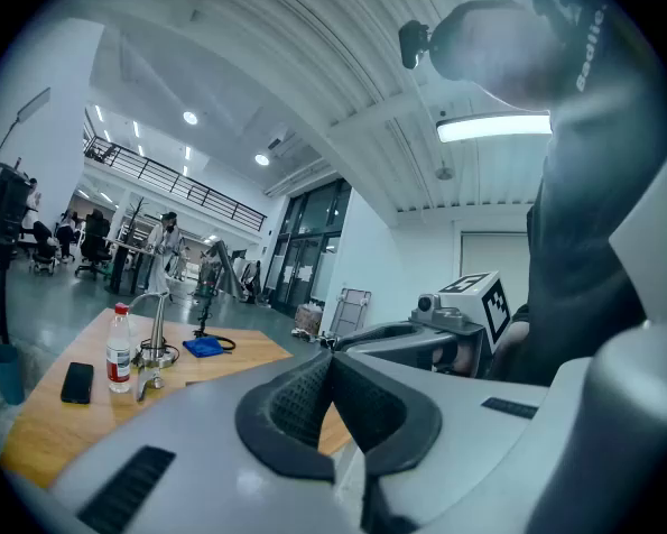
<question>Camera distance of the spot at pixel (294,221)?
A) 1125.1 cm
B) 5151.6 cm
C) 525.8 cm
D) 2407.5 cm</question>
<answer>C)</answer>
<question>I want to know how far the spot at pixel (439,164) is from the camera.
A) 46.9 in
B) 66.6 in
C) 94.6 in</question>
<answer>B)</answer>
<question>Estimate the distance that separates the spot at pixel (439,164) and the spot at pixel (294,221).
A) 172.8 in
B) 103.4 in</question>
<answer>A)</answer>
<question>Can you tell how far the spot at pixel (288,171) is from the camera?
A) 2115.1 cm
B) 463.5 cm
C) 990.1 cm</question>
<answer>B)</answer>
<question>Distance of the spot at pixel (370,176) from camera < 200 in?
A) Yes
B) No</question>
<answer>A)</answer>
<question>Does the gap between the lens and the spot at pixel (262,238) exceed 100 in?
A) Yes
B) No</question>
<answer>A)</answer>
